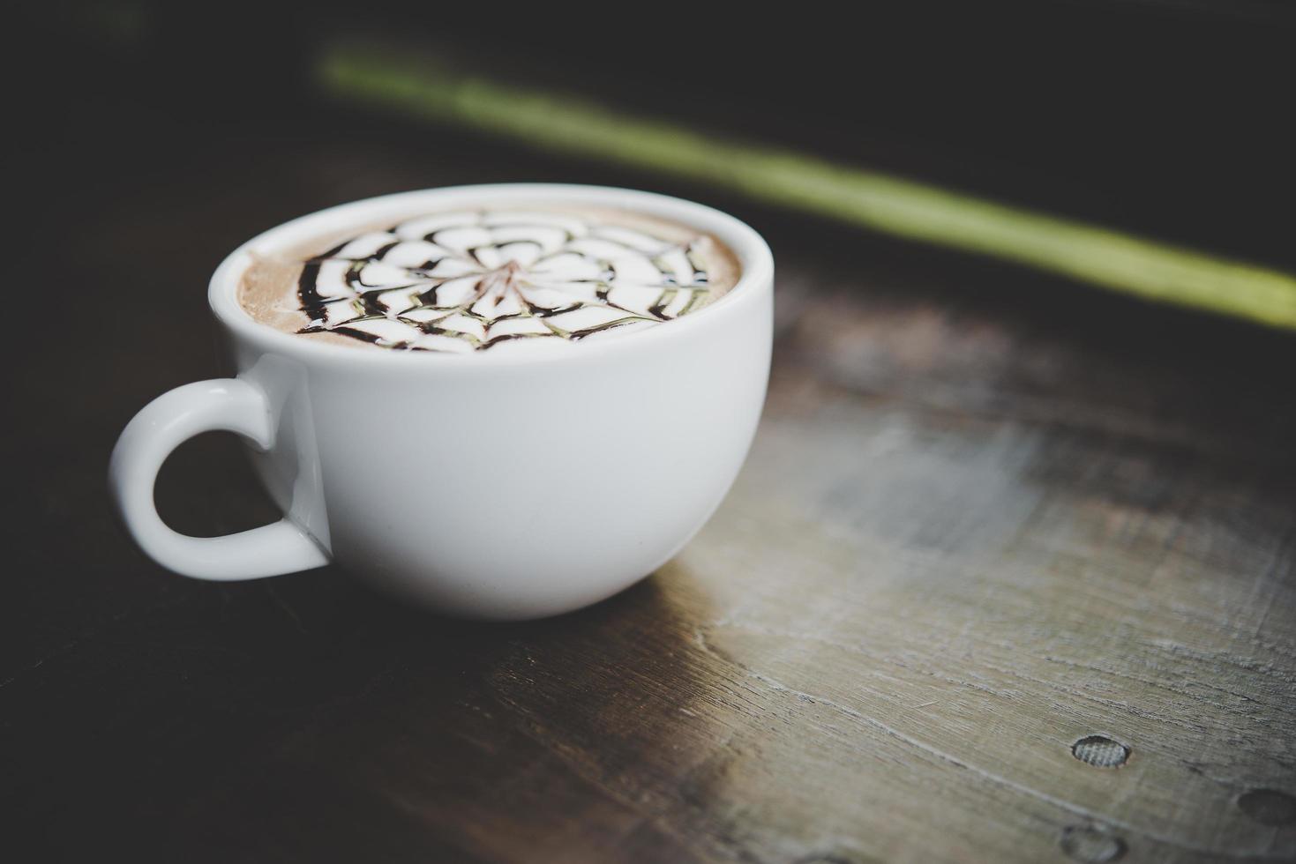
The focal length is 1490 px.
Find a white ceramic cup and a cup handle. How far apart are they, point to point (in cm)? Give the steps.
White ceramic cup: at (472, 438), depth ≈ 25.6 cm
Cup handle: at (154, 451), depth ≈ 26.2 cm
Difference in the image plane ≈ 5.7 cm
Depth difference = 26.2 - 25.6 = 0.6 cm
Distance = √(difference in the image plane² + depth difference²) = √(5.7² + 0.6²) = 5.7 cm
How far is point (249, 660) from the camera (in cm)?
28.0
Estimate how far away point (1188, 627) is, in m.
0.289
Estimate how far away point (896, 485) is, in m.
0.340
